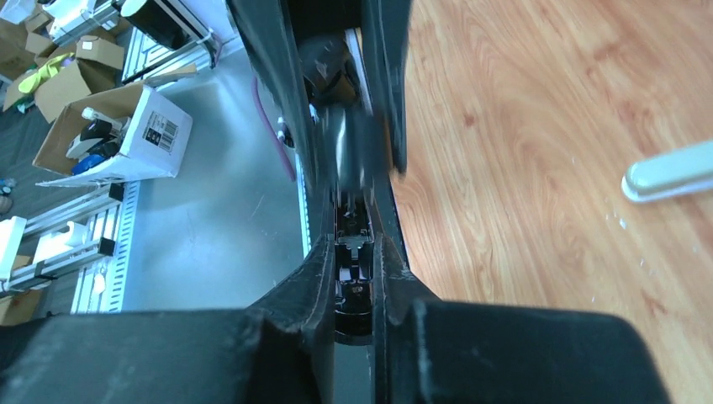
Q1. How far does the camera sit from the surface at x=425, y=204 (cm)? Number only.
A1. 43

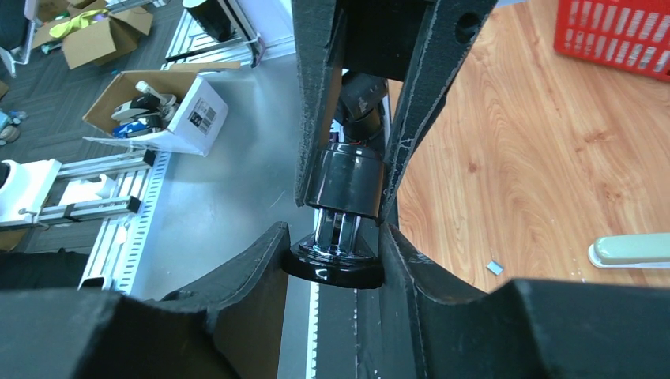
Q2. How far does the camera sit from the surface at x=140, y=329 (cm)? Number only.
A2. 4

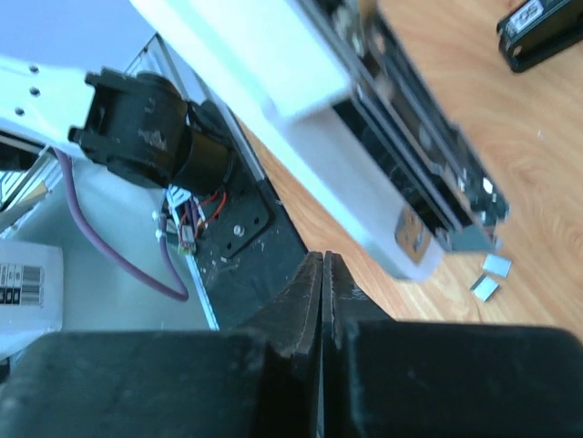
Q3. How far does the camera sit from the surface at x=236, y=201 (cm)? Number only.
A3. 41

